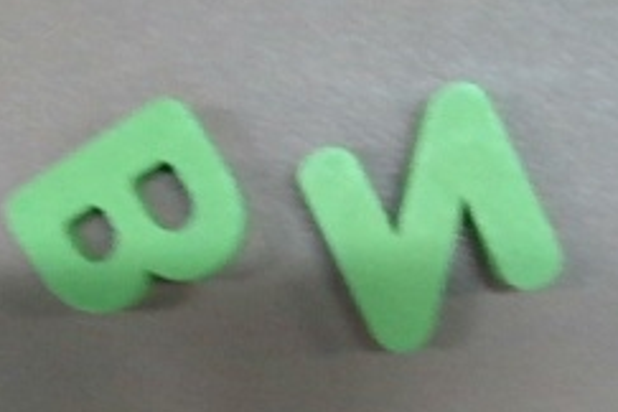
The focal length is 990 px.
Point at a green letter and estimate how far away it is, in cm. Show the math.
Position in the image: (466, 169)
Endpoints: (339, 264), (525, 171)
Span in the image = √((525 − 339)² + (264 − 171)²) = 208 px
Actual span ≈ 2.9 cm
Distance from the camera = focal length × actual span ÷ span in the image = 990 × 2.9 ÷ 208 = 13.8 cm
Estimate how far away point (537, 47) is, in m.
0.14
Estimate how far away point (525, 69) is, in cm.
14.4
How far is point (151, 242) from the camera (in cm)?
14.1
